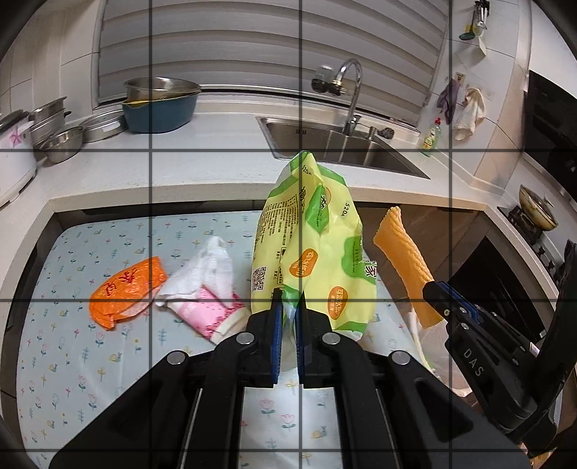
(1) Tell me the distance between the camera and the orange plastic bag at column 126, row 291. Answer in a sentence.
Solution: The distance between the camera and the orange plastic bag at column 126, row 291 comes out to 24.7 centimetres.
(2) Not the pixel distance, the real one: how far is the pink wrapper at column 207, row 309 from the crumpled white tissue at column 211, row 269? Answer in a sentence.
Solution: The direct distance between the pink wrapper at column 207, row 309 and the crumpled white tissue at column 211, row 269 works out to 5.4 centimetres.
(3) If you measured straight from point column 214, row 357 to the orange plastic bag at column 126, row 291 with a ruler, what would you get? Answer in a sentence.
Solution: Measured point to point, point column 214, row 357 and the orange plastic bag at column 126, row 291 are 26.9 centimetres apart.
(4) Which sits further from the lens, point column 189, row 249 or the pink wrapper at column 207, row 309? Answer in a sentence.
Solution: Of the two, the pink wrapper at column 207, row 309 and point column 189, row 249, the farther is point column 189, row 249.
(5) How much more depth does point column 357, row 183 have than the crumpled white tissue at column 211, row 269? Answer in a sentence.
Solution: Seen from the camera, point column 357, row 183 lies further off than the crumpled white tissue at column 211, row 269 by about 22.6 centimetres.
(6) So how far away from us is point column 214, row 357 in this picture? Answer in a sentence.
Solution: In this image, the depth of point column 214, row 357 is roughly 6.8 centimetres.
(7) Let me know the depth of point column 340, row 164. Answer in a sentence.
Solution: The camera sees point column 340, row 164 at a depth of 57.5 centimetres.
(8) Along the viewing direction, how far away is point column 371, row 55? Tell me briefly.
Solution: The depth at point column 371, row 55 is 76.3 centimetres.
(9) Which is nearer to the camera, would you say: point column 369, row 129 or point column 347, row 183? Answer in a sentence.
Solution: Checking point column 369, row 129 against point column 347, row 183, the one with less depth is point column 347, row 183.
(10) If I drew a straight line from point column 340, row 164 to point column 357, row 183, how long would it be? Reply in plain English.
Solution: Straight-line distance, point column 340, row 164 to point column 357, row 183: 9.9 centimetres.
